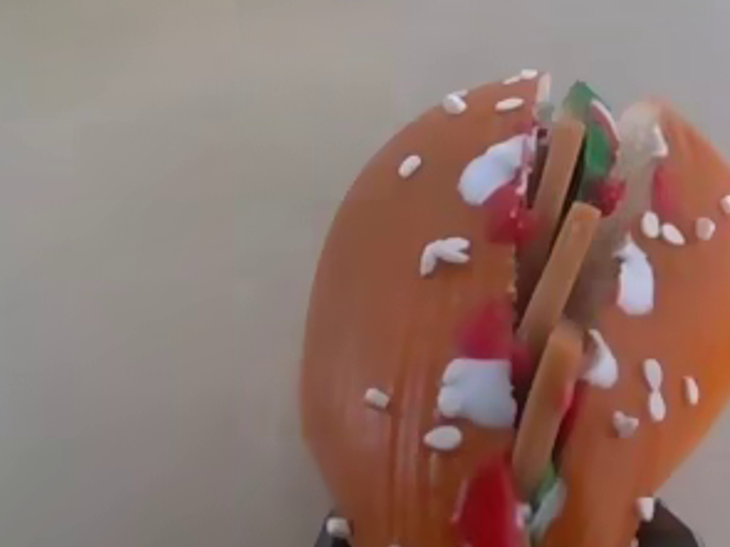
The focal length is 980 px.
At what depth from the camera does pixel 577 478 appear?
66 mm

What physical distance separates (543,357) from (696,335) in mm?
16

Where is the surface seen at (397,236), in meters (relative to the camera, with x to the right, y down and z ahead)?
(0.003, -0.003, 0.083)

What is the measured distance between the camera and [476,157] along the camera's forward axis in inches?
3.38

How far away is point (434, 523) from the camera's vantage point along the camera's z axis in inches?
2.54

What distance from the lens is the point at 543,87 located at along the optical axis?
0.323ft

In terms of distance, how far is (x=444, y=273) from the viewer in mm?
77

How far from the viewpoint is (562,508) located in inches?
2.58

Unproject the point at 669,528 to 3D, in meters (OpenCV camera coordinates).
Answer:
(0.023, 0.020, 0.073)

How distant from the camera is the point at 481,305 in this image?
74mm

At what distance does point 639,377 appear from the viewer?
7.3 centimetres

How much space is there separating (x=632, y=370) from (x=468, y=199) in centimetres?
2.0

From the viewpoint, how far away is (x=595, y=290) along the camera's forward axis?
0.08 meters

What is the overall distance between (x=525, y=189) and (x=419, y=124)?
15 mm

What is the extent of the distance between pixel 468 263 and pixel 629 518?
2.3 centimetres

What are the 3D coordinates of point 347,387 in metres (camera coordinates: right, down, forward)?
(-0.001, 0.009, 0.075)
